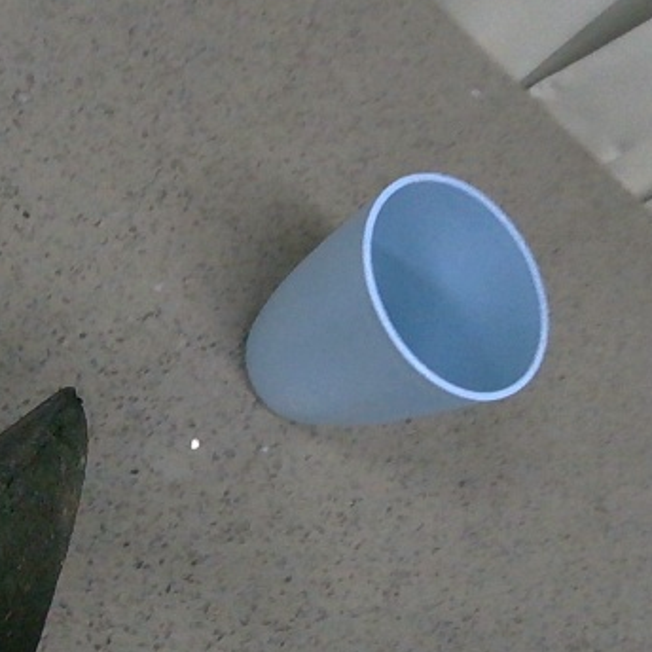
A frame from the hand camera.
What's the span of the blue cup located at (414, 315) along its longest direction? A rough figure will do.
Answer: around 0.11 m
For a two-finger grasp, how wide is the blue cup located at (414, 315)? A rough figure will do.
Answer: around 0.07 m
Where along the depth axis is the blue cup located at (414, 315), counting from the camera? A rough figure will do.
Answer: around 0.31 m
